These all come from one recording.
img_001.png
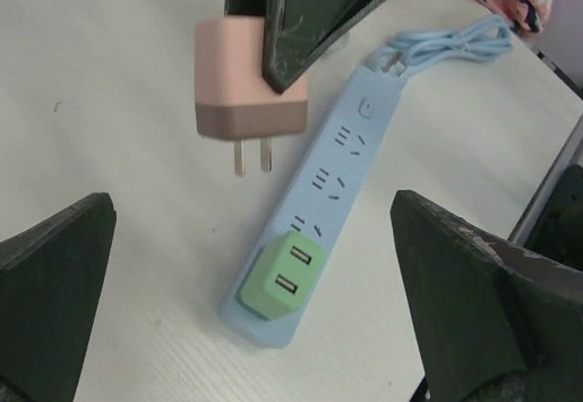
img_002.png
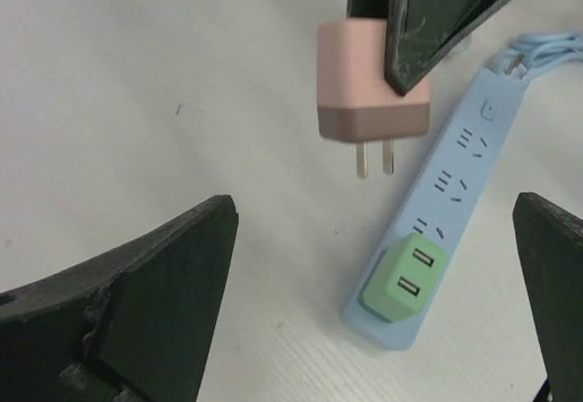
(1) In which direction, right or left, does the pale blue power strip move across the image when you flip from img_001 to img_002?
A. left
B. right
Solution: B
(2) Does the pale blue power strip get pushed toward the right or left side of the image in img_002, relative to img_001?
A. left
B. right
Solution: B
